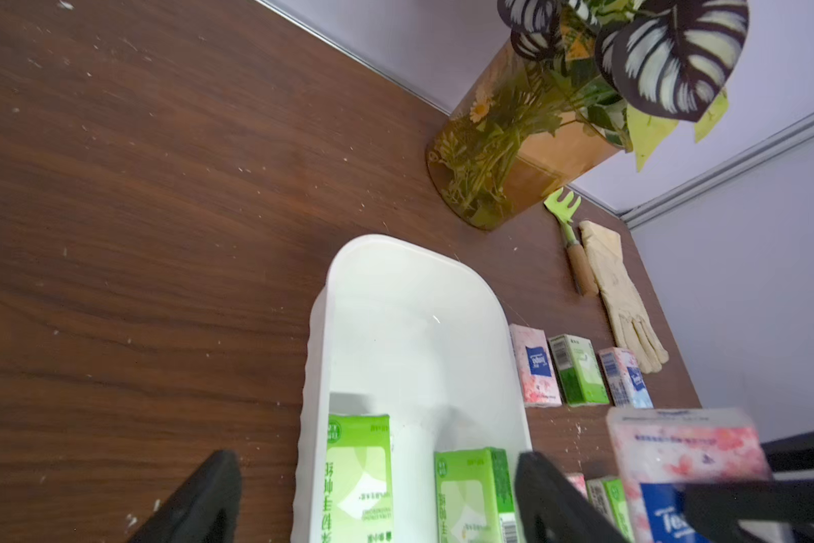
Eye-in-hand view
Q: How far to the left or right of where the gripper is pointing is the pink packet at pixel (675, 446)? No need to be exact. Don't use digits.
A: One hundred thirty-five millimetres to the right.
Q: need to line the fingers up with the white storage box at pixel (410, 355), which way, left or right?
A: Right.
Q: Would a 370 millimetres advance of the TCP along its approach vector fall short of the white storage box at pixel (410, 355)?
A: No.
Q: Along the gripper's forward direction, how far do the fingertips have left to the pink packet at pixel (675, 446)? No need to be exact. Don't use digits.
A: Forty-four millimetres.
